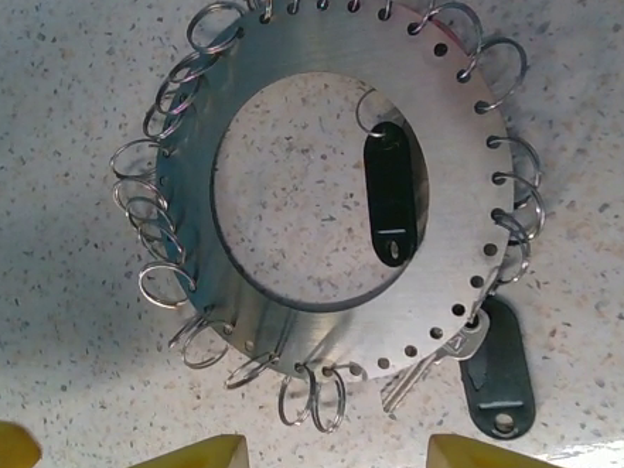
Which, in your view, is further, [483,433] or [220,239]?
[220,239]

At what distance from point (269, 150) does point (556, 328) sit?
0.119 metres

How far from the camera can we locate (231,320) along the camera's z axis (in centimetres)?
22.0

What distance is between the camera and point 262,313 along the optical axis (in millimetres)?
213

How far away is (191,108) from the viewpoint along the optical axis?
0.219m

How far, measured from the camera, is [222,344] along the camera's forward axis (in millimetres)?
226

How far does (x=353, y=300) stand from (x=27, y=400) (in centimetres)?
18.1

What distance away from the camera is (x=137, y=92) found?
0.766ft

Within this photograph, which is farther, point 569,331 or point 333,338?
point 333,338

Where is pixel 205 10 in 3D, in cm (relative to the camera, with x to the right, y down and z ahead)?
(-4.1, -8.6, 21.7)

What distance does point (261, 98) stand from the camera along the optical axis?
21.2cm

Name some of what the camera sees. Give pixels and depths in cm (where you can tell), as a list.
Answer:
- glossy speckled table [16, 82]: 26.0 cm
- keyring [312, 47]

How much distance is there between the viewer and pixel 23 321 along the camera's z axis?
0.270m

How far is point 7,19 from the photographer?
259 mm

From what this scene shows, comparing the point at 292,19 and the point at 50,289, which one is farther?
the point at 50,289

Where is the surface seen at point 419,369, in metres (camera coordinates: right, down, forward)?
(0.038, 0.048, 0.193)

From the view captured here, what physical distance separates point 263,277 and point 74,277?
0.321ft

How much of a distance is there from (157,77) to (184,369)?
122 millimetres
